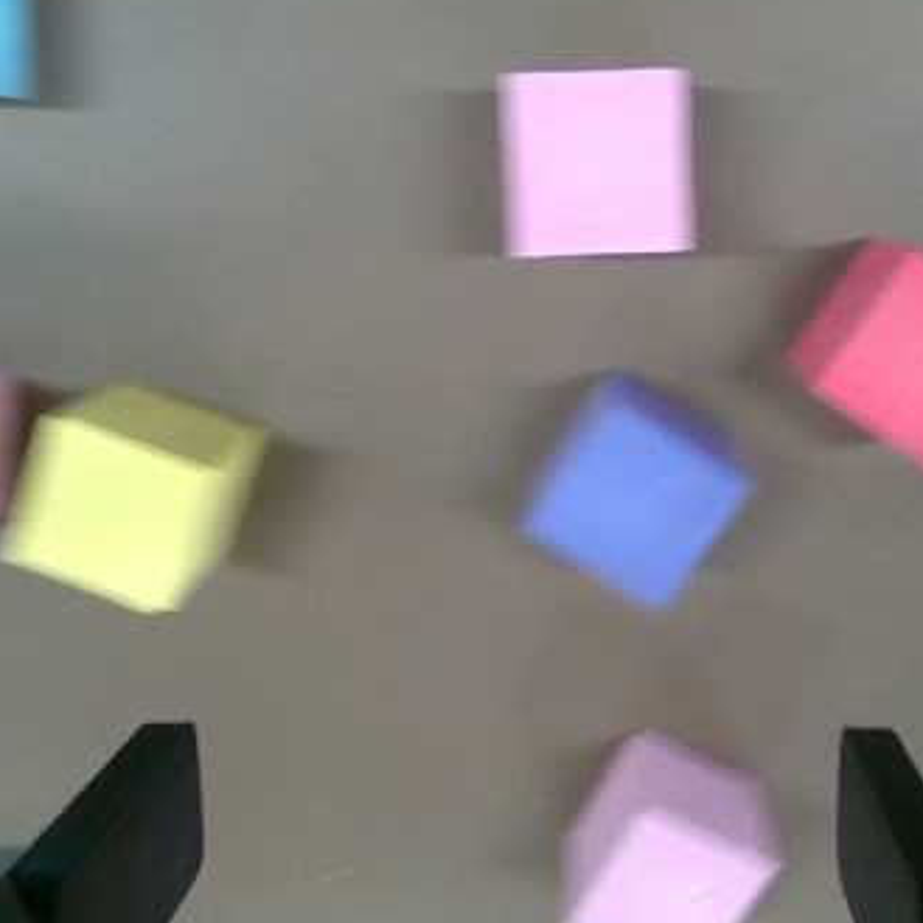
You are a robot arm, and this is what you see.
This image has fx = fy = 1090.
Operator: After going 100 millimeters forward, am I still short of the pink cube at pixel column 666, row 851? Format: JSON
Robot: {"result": true}
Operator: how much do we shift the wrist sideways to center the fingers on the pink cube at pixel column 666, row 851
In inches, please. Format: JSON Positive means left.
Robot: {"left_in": -1.6}
